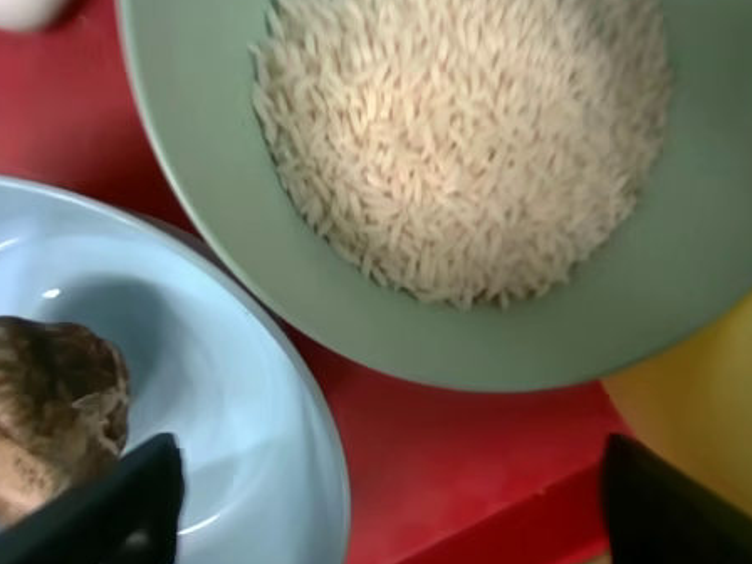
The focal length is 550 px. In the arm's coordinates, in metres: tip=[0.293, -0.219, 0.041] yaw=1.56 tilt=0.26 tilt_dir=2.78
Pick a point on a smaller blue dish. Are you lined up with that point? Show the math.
Smaller blue dish: at (234, 343)
Where the gripper would land: (375, 359)
Gap right in the picture ≈ -0.035 m
Gap up in the picture ≈ 0.007 m
Picture right, in the arm's axes = (cos(yaw), sin(yaw)) = (cos(1.56), sin(1.56)) = (0.011, 1.000)
Picture up, in the arm's axes = (-sin(yaw), cos(yaw)) = (-1.000, 0.011)
Move = gap right × picture right + gap up × picture up = -0.035 × (0.011, 1.000) + 0.007 × (-1.000, 0.011) = (-0.007, -0.035) m
Target = tip + move = (0.293, -0.219) + (-0.007, -0.035) = (0.286, -0.254) m
Length of the move = √((-0.007)² + (-0.035)²) = 0.036 m
Lined up (within 0.02 m)? 0.036 ≥ 0.02, so no
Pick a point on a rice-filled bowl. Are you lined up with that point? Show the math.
Rice-filled bowl: at (729, 219)
Where the gripper would land: (375, 359)
Gap right in the picture ≈ 0.066 m
Gap up in the picture ≈ 0.042 m
Picture right, in the arm's axes = (cos(yaw), sin(yaw)) = (cos(1.56), sin(1.56)) = (0.011, 1.000)
Picture up, in the arm's axes = (-sin(yaw), cos(yaw)) = (-1.000, 0.011)
Move = gap right × picture right + gap up × picture up = 0.066 × (0.011, 1.000) + 0.042 × (-1.000, 0.011) = (-0.041, 0.066) m
Target = tip + move = (0.293, -0.219) + (-0.041, 0.066) = (0.252, -0.153) m
Length of the move = √((-0.041)² + 0.066²) = 0.078 m
Lined up (within 0.02 m)? 0.078 ≥ 0.02, so no
